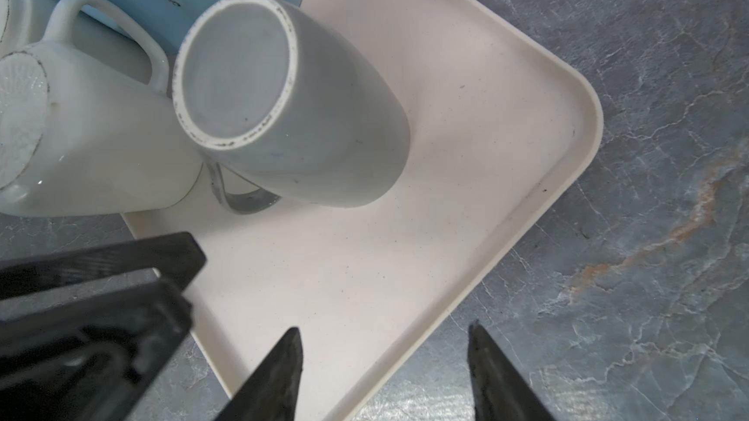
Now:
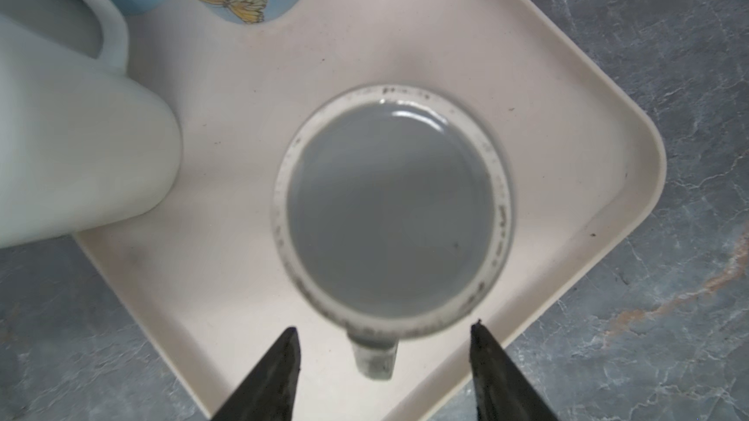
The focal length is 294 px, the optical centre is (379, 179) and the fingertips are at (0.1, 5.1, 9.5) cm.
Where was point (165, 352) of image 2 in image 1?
[195, 334]
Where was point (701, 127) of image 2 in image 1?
[646, 81]
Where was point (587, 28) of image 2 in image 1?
[526, 9]
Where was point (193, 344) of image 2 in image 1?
[217, 325]
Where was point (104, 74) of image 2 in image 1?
[147, 92]
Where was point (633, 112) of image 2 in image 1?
[569, 73]
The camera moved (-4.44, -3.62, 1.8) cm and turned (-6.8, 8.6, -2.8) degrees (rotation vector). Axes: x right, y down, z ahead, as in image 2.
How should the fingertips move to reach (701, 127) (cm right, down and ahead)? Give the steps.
Same point in image 1: (646, 81)
Lens distortion: small
Without the rotation = (646, 81) rotated by (6.8, -8.6, 2.8) degrees = (588, 66)
Shift in x = 588 - 701 = -113 px
Pixels from centre = 588 - 379 = 209 px
Depth = (focal length · move right - pixels from centre · move ahead) / shift = (294 · (-4.44) - 209 · 1.8) / (-113) = (-1305.36 - 376.2) / (-113) = -1681.56 / (-113) = 14.9 cm
Right of the camera ≈ 16.4 cm
Down from the camera ≈ -2.5 cm
Offset = (right, down, depth) - fingertips = (16.4, -2.5, 14.9) - (0.1, 5.1, 9.5) = (16.3, -7.6, 5.4) cm
Between the fingers? no
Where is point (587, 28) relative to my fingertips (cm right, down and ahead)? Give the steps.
Same point in image 1: (526, 9)
Lens distortion: small
Without the rotation = (526, 9) rotated by (6.8, -8.6, 2.8) degrees = (492, -21)
Shift in x = 492 - 587 = -95 px
Pixels from centre = 492 - 379 = 113 px
Depth = (focal length · move right - pixels from centre · move ahead) / shift = (294 · (-4.44) - 113 · 1.8) / (-95) = (-1305.36 - 203.4) / (-95) = -1508.76 / (-95) = 15.9 cm
Right of the camera ≈ 11.2 cm
Down from the camera ≈ -7.7 cm
Offset = (right, down, depth) - fingertips = (11.2, -7.7, 15.9) - (0.1, 5.1, 9.5) = (11.1, -12.8, 6.4) cm
Between the fingers? no
